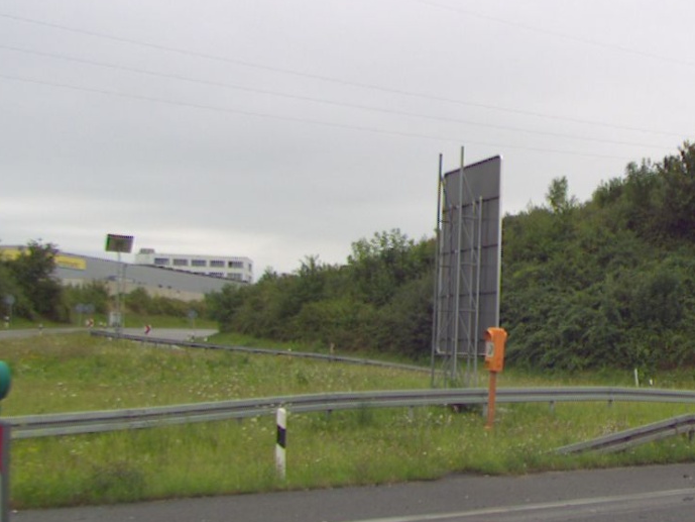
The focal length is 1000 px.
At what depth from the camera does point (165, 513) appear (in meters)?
10.2

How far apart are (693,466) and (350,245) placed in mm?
59859

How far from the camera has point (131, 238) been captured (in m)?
58.5

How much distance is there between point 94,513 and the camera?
1033 cm

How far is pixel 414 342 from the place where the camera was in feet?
203

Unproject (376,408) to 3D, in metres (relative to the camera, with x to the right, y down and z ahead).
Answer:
(0.59, 2.80, 19.87)

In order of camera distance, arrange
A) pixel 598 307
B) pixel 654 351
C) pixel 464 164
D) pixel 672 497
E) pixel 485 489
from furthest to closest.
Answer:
pixel 598 307 > pixel 654 351 > pixel 464 164 > pixel 485 489 > pixel 672 497

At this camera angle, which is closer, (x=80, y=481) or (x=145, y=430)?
(x=80, y=481)

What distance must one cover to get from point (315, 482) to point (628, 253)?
52550 mm

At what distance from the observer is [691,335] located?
53276 millimetres

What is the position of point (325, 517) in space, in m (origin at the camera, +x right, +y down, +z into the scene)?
(-0.21, 2.41, 9.76)

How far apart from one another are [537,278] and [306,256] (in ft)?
64.2

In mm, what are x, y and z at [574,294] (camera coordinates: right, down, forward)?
(13535, 1829, 58669)

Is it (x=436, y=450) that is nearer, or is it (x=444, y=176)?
(x=436, y=450)

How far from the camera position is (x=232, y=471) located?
12842 mm

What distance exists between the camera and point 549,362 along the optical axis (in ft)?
182

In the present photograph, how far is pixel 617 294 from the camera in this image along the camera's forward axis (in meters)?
56.8

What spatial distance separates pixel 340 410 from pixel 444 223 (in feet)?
21.7

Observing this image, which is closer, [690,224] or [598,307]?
[598,307]

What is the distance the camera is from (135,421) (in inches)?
627

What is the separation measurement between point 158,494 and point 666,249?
2190 inches

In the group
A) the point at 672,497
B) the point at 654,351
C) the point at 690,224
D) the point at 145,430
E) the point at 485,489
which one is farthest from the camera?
the point at 690,224

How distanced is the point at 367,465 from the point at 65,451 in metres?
4.25
